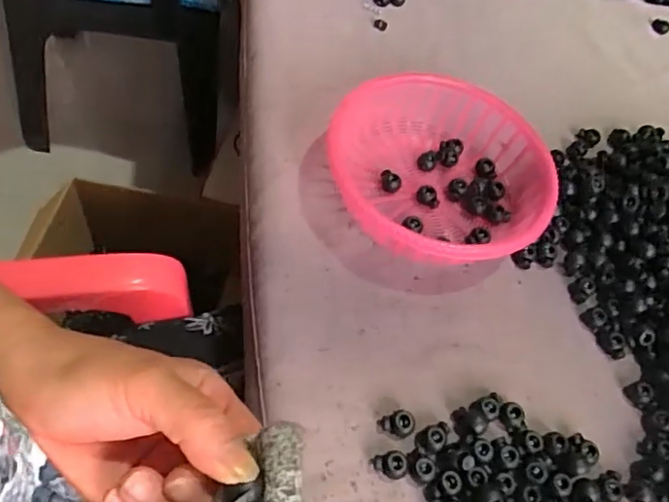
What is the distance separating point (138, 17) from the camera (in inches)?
34.84

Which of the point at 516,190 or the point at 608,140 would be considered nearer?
the point at 516,190

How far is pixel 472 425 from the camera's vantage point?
13.75 inches

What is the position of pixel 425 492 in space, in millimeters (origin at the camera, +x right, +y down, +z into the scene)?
(53, 142, 332)

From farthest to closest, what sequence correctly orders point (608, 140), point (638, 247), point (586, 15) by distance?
point (586, 15)
point (608, 140)
point (638, 247)

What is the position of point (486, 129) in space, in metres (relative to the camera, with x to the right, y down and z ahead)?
(0.129, -0.102, 0.478)

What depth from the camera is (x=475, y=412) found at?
1.167 ft

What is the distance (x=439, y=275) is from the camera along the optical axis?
1.378ft

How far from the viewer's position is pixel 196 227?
2.826 ft

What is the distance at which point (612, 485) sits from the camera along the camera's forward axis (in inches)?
13.57

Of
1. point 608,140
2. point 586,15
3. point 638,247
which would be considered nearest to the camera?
point 638,247

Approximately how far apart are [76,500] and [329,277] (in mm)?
212

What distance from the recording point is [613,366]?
40.2cm

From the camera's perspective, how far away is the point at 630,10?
69.8 centimetres

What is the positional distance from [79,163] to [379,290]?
2.979ft

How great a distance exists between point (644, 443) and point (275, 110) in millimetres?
370

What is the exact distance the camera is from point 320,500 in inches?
12.51

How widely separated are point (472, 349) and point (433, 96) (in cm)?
21.1

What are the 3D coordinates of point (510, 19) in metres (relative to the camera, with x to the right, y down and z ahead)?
(0.190, -0.248, 0.609)

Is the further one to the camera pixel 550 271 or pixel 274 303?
pixel 550 271

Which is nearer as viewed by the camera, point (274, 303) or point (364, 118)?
point (274, 303)

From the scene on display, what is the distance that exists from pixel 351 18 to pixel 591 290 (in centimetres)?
34.9

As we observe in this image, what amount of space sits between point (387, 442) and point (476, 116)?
11.05 inches
